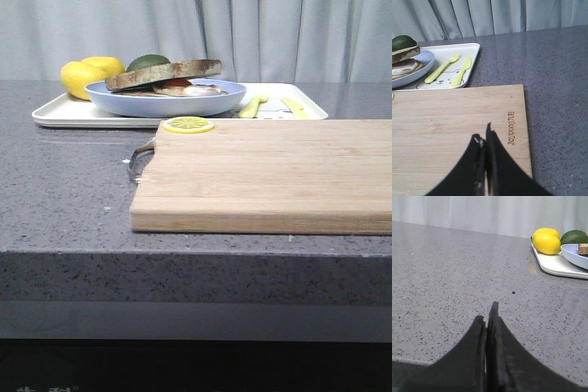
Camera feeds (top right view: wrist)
[INFO] far object point (404, 109) vs point (469, 75): Point (469, 75)
[INFO] excess range of point (523, 66) relative to point (476, 126): 0.18 metres
[INFO] 3D distance between point (469, 75) and point (404, 109): 0.18 metres
[INFO] farther object (point (483, 147) | point (504, 92)): Point (504, 92)
[INFO] point (394, 134) depth value: 0.32 metres
